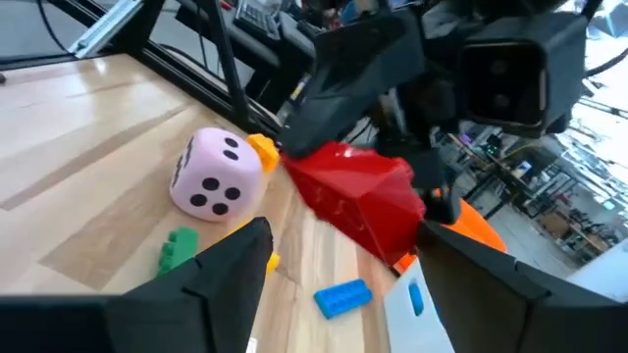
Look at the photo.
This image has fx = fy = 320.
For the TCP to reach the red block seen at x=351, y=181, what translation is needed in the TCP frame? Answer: right by 0.2 cm, up by 1.6 cm and forward by 0.7 cm
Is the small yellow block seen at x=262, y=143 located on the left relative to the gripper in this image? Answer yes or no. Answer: yes
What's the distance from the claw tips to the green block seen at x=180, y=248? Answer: 21.0 cm
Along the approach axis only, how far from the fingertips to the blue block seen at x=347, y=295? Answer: 22.5 cm
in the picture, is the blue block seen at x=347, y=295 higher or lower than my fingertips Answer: lower
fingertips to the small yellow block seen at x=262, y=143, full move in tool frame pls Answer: left by 9.8 cm, down by 7.8 cm and forward by 42.2 cm
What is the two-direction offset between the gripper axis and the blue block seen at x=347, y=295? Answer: right by 3.1 cm and down by 22.2 cm
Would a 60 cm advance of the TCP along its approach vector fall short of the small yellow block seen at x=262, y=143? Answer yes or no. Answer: no
